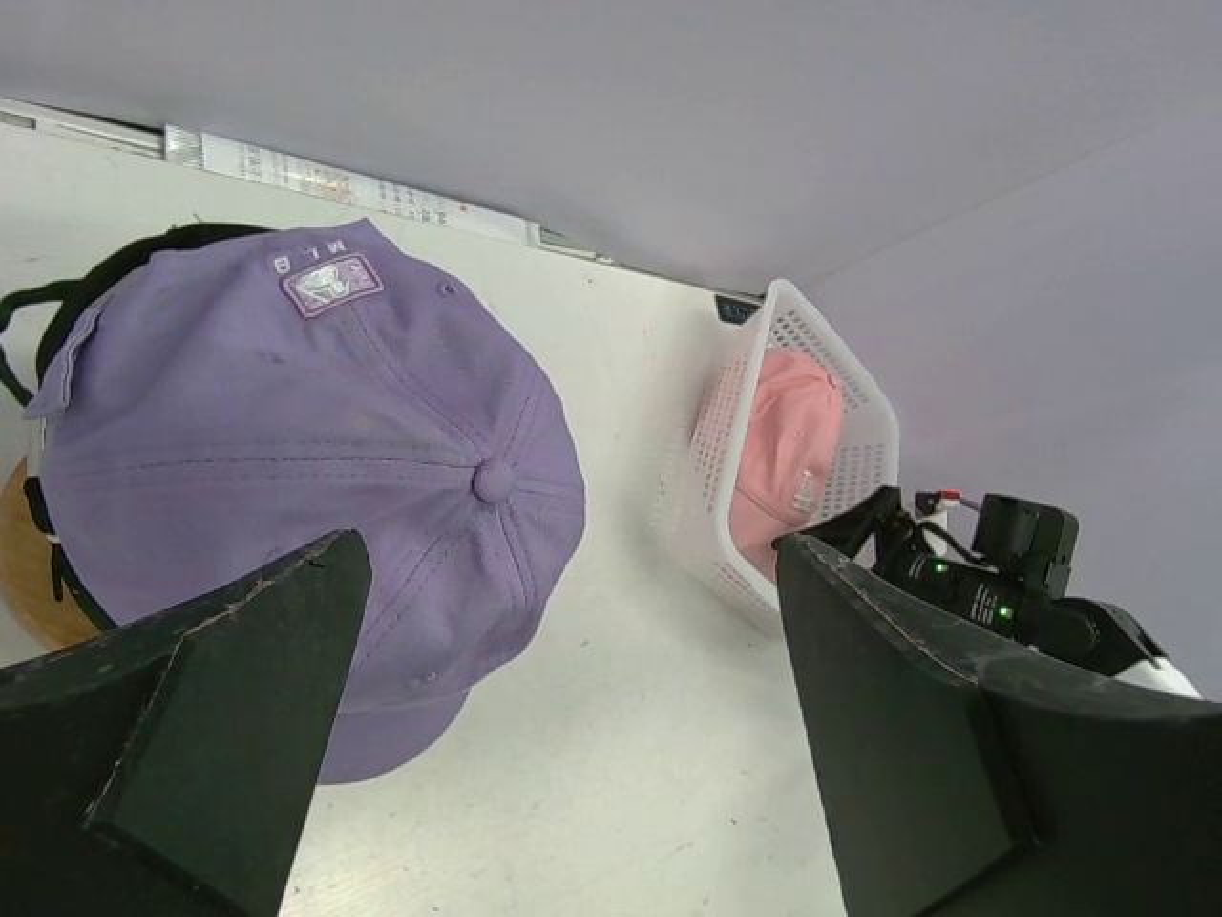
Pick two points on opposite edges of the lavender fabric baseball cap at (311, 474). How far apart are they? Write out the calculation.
Actual size ≈ 17.9 cm
Endpoints: (117, 284), (503, 662)
Apparent size = √((503 − 117)² + (662 − 284)²) = 540 px
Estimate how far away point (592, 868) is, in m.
0.568
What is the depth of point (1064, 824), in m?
0.060
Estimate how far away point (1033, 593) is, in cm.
59.6
